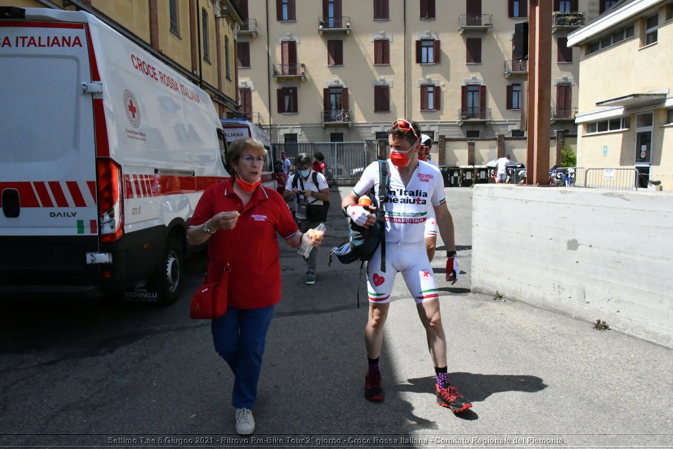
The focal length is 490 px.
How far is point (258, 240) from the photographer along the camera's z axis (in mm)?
3029

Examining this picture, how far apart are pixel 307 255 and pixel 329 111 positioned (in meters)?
37.3

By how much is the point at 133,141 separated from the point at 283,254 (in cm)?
497

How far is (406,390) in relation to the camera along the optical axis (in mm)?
3588

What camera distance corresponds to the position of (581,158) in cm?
2494

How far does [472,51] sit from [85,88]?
127 ft

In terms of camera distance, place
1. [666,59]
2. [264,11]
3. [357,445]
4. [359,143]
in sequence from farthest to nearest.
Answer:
1. [264,11]
2. [359,143]
3. [666,59]
4. [357,445]

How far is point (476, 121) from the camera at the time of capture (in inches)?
1533

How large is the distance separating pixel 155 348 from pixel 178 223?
1839mm

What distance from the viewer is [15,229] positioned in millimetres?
4227

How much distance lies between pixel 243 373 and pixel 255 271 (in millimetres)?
644

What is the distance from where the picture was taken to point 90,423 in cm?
318

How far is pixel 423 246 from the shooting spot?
139 inches

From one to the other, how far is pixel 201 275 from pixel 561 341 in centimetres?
501

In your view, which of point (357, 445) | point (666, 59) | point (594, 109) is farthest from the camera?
point (594, 109)

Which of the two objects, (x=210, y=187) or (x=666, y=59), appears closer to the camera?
(x=210, y=187)

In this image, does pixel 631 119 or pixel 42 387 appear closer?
pixel 42 387

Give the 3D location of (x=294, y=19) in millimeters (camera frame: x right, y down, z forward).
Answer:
(-3310, -16039, 38750)

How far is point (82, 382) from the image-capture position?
3.78 m

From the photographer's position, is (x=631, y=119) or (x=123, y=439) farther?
(x=631, y=119)

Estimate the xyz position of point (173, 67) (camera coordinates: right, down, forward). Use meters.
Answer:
(-5.24, -5.05, 15.88)

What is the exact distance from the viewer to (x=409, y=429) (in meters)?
3.08

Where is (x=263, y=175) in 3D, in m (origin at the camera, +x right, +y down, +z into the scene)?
(-1.99, -1.34, 13.55)
